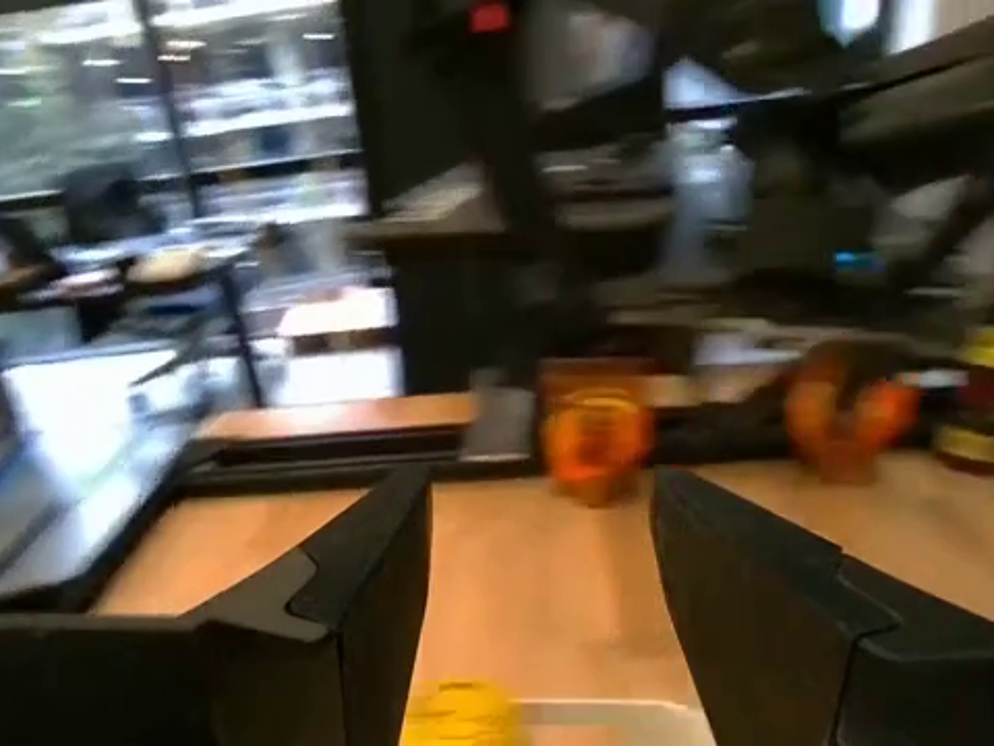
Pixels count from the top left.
In this image, the yellow lid @ column 462, row 713 sits on the gripper's left.
The estimated depth of the yellow lid @ column 462, row 713 from the camera is 25cm.
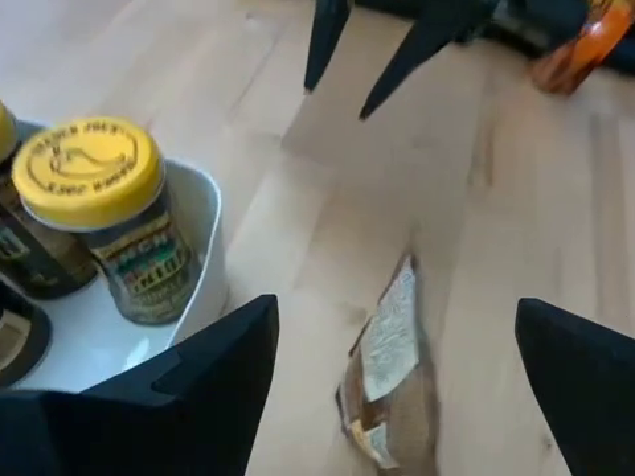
In this image, the white tray @ column 101, row 344 sits on the gripper's left.
The estimated depth of the white tray @ column 101, row 344 from the camera is 23cm.
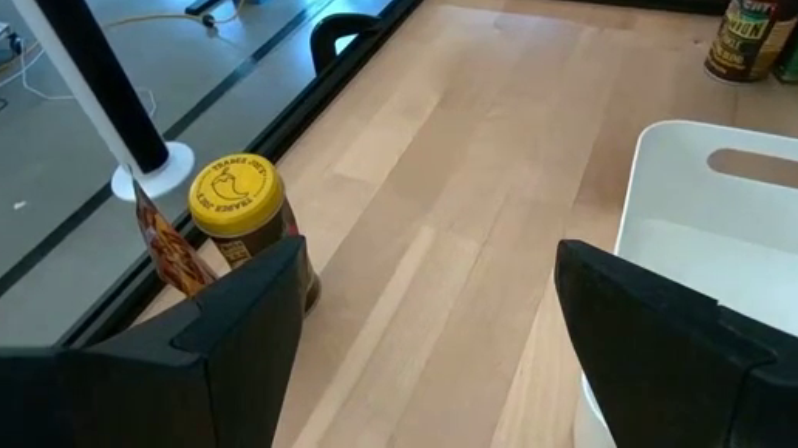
In this image, the yellow-lidded jar @ column 237, row 198 sits on the gripper's left.
The estimated depth of the yellow-lidded jar @ column 237, row 198 from the camera is 26cm.
